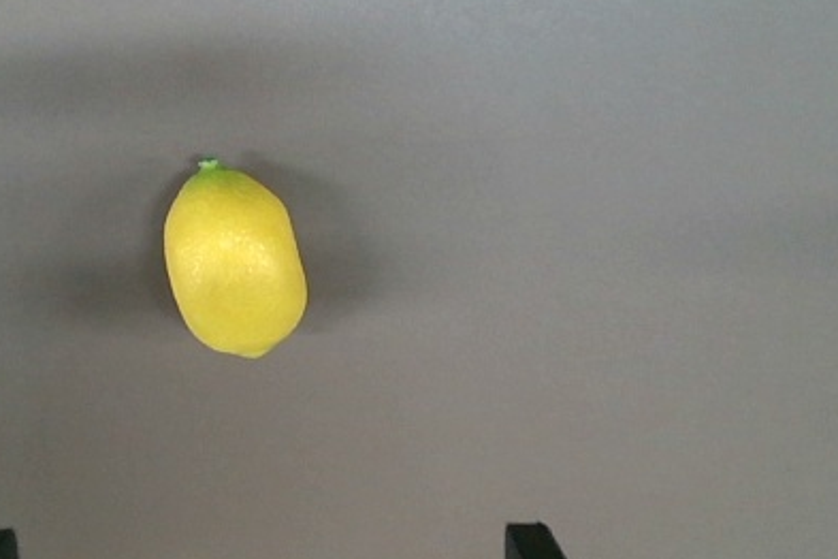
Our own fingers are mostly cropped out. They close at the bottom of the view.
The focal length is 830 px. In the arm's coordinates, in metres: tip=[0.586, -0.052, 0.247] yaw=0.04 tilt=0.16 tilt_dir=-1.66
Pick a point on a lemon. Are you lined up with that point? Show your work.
Lemon: at (231, 248)
Where the gripper would land: (298, 236)
Offset right in the image ≈ -0.028 m
Offset up in the image ≈ 0.001 m
Image right, in the arm's axes = (cos(yaw), sin(yaw)) = (cos(0.04), sin(0.04)) = (0.999, 0.040)
Image up, in the arm's axes = (-sin(yaw), cos(yaw)) = (-0.040, 0.999)
Move = offset right × image right + offset up × image up = -0.028 × (0.999, 0.040) + 0.001 × (-0.040, 0.999) = (-0.028, 0.000) m
Target = tip + move = (0.586, -0.052) + (-0.028, 0.000) = (0.558, -0.052) m
Length of the move = √((-0.028)² + 0.000²) = 0.028 m
Lined up (within 0.02 m)? 0.028 ≥ 0.02, so no
